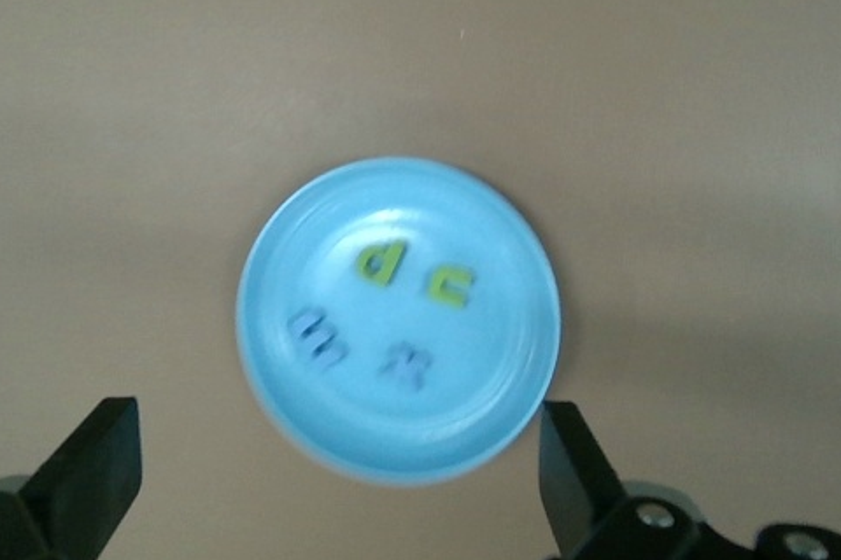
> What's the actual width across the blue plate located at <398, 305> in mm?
Roughly 199mm.
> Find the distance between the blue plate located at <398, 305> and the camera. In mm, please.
Roughly 437mm.
